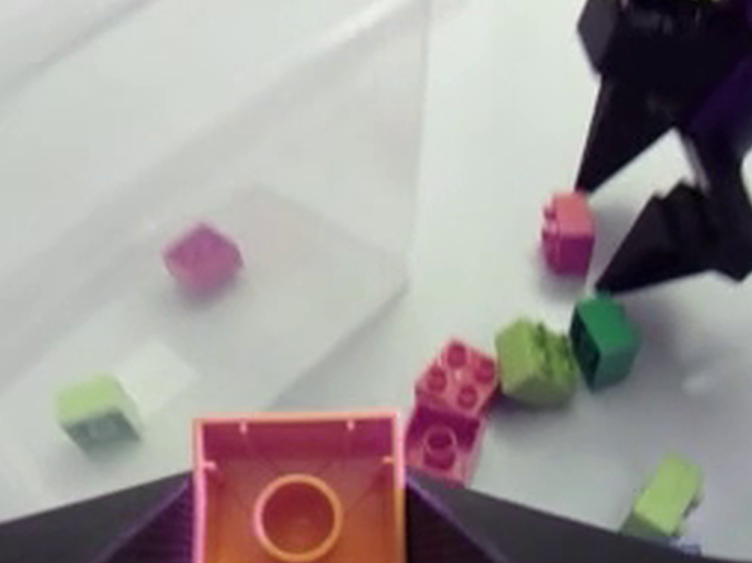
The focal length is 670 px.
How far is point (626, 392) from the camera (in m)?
0.289
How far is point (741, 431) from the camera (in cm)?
26.3
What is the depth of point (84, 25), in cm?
29.9
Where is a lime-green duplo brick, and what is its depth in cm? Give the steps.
Position in the image: (534, 348)
Edge pixels: (535, 321), (535, 404)
Apparent size = 404 − 321 = 83 px
Real size ≈ 3.6 cm
Distance from the camera = focal length × real size ÷ apparent size = 670 × 3.6 ÷ 83 = 29.1 cm
